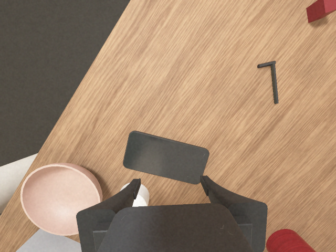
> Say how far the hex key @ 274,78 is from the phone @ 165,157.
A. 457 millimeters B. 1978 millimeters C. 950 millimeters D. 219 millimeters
D
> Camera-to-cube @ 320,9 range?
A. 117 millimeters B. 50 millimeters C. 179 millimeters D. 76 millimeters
C
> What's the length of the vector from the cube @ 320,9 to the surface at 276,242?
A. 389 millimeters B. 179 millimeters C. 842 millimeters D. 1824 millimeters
A
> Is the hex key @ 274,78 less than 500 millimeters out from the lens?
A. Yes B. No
A
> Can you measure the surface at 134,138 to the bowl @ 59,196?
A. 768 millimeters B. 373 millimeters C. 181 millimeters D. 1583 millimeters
C
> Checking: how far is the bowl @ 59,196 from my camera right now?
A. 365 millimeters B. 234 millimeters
B
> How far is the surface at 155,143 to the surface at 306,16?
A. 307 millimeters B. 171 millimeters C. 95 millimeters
A
